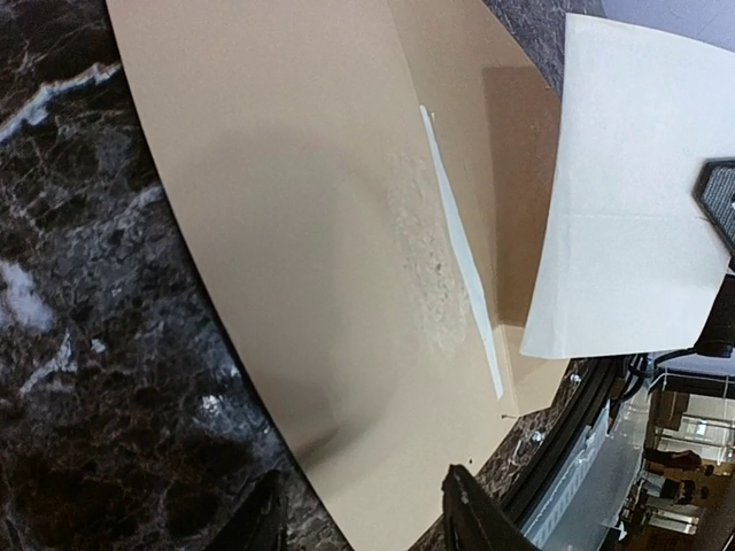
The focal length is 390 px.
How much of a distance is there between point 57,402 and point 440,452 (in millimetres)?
132

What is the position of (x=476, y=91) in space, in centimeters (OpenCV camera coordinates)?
(5.0, -7.9, 15.0)

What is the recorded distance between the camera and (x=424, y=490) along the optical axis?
140 millimetres

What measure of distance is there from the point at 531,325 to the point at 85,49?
16.5cm

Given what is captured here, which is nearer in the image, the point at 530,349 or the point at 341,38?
the point at 341,38

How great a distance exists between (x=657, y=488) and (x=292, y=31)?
6070mm

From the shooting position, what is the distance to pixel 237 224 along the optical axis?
3.58 inches

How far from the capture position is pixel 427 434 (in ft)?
0.451

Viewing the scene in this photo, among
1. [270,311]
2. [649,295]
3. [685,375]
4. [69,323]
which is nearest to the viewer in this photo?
[69,323]

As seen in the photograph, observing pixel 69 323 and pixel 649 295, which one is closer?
pixel 69 323

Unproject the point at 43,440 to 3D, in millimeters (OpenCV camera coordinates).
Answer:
(-69, 36, 62)

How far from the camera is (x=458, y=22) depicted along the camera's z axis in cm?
14.5

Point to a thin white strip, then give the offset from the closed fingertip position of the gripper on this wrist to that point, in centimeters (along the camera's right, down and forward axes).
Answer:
(465, 262), offset (3.8, -6.0, 5.3)

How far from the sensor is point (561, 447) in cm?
25.1

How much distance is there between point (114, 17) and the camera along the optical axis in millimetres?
66

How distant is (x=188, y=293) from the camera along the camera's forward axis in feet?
0.281

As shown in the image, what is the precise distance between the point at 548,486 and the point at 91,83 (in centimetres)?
33.2

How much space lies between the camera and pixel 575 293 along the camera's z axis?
130 millimetres
